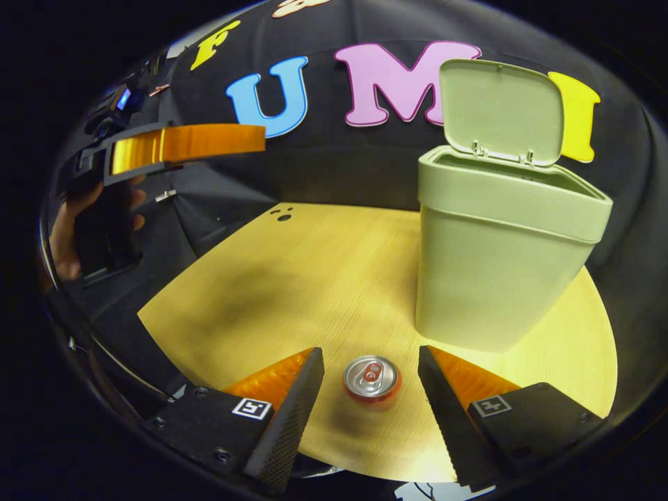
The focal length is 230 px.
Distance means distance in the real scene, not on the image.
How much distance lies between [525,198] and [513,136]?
0.661ft

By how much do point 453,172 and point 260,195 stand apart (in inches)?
36.16

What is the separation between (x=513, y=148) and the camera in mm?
222

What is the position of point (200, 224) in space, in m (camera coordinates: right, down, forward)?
(-0.632, -0.141, 0.918)

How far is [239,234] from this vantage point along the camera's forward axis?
0.760 metres

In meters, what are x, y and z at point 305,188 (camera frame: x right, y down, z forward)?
(-0.106, -0.251, 0.789)

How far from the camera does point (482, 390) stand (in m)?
0.068

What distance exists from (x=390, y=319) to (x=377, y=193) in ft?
1.554

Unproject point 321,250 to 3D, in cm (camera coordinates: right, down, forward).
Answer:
(-3.1, -0.1, 57.5)

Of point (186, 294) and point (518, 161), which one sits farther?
point (186, 294)

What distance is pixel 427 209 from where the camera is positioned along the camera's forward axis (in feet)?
0.633

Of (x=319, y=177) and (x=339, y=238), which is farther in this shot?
(x=319, y=177)

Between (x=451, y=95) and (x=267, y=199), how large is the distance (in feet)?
2.835

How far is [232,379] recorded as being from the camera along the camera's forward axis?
0.278 meters

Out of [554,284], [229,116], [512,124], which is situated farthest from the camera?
[229,116]

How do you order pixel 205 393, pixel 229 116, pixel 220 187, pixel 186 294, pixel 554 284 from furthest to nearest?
pixel 220 187 → pixel 229 116 → pixel 186 294 → pixel 554 284 → pixel 205 393

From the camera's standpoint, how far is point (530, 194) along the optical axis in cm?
11.7

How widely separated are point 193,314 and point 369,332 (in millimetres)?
397

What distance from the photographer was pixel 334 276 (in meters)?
0.476

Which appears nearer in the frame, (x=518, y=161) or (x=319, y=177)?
(x=518, y=161)

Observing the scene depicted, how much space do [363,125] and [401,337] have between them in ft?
1.791

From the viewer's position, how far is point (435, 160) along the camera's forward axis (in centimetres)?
21.1

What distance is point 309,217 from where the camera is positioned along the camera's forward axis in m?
0.770
